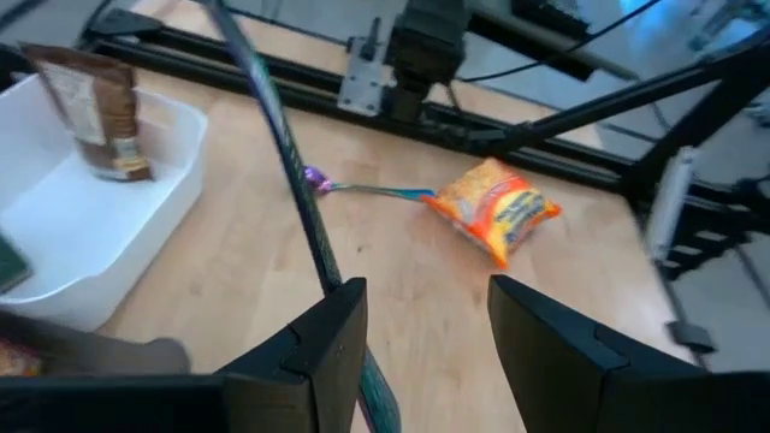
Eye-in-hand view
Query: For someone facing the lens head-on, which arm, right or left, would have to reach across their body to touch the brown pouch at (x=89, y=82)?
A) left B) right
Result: A
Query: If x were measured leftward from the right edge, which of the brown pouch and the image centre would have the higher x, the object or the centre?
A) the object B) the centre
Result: A
